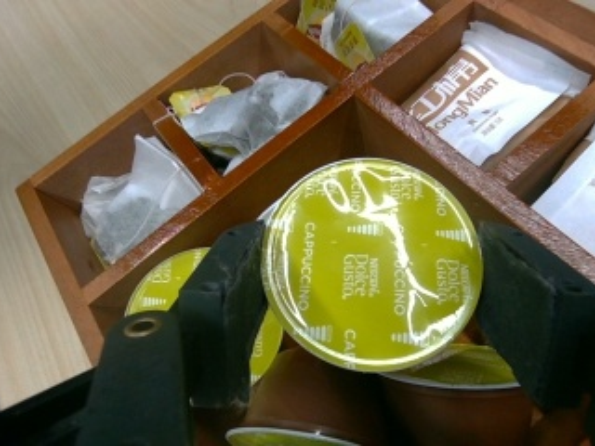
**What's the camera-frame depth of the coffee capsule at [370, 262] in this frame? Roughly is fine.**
Roughly 8 cm

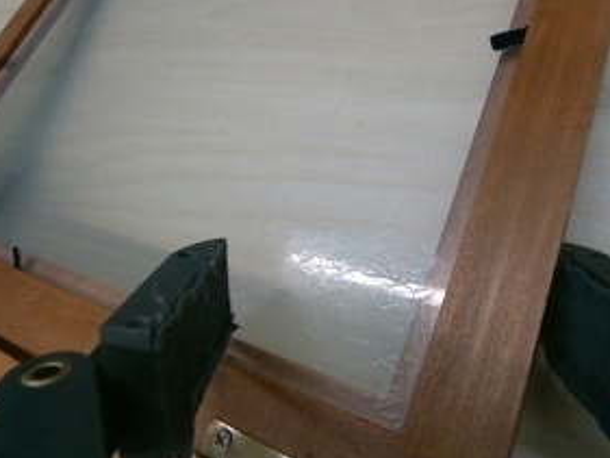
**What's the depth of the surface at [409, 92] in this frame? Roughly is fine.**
Roughly 15 cm

